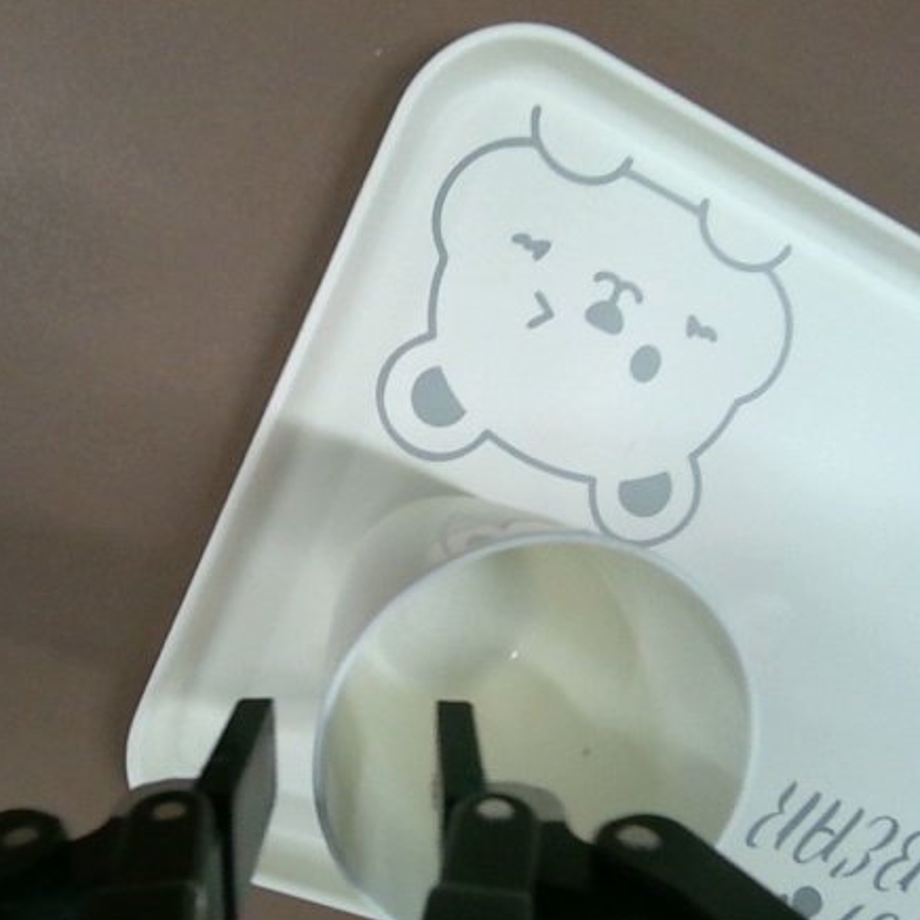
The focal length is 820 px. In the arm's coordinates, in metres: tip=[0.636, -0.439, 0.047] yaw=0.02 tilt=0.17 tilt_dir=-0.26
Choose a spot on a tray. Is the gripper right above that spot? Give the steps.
Tray: pixel (906, 543)
Spot straight below the gripper: (352, 776)
Error right in the picture ~ 0.161 m
Error up in the picture ~ 0.030 m
Picture right, in the arm's axes = (cos(yaw), sin(yaw)) = (cos(0.02), sin(0.02)) = (1.000, 0.020)
Picture up, in the arm's axes = (-sin(yaw), cos(yaw)) = (-0.020, 1.000)
Move = error right * picture right + error up * picture up = 0.161 * (1.000, 0.020) + 0.030 * (-0.020, 1.000) = (0.160, 0.033) m
Goal = tip + move = (0.636, -0.439) + (0.160, 0.033) = (0.796, -0.406) m
Length of the move = sqrt(0.160**2 + 0.033**2) = 0.163 m
Lined up (within 0.02 m)? 0.163 >= 0.02, so no
